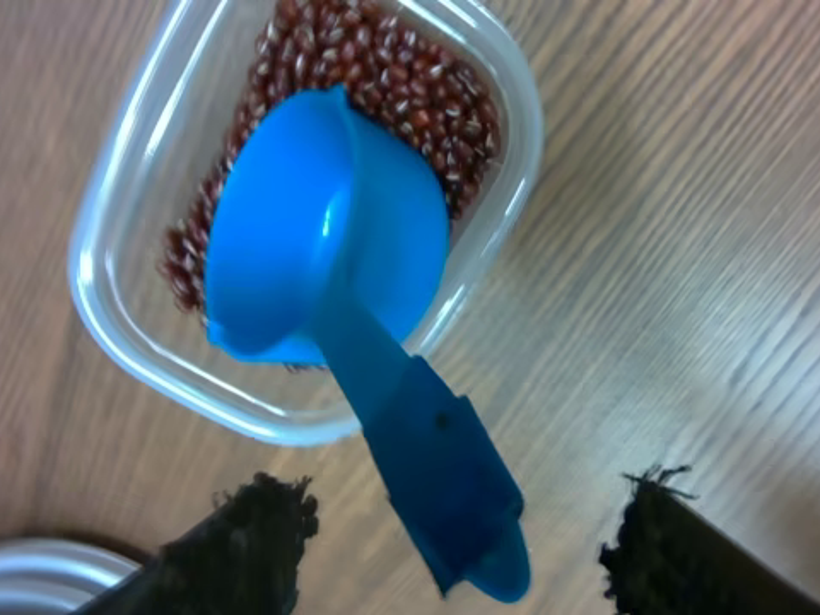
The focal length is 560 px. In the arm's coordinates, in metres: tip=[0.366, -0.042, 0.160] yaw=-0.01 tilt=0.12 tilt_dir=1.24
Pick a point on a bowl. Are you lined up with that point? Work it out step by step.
Bowl: at (159, 137)
Going straight down, the gripper lands at: (467, 508)
Offset right in the image ~ -0.094 m
Offset up in the image ~ 0.058 m
Image right, in the arm's axes = (cos(yaw), sin(yaw)) = (cos(-0.01), sin(-0.01)) = (1.000, -0.010)
Image up, in the arm's axes = (-sin(yaw), cos(yaw)) = (0.010, 1.000)
Move = offset right * image right + offset up * image up = -0.094 * (1.000, -0.010) + 0.058 * (0.010, 1.000) = (-0.093, 0.059) m
Goal = tip + move = (0.366, -0.042) + (-0.093, 0.059) = (0.273, 0.017) m
Length of the move = sqrt((-0.093)**2 + 0.059**2) = 0.110 m
Lined up (within 0.02 m)? 0.110 >= 0.02, so no
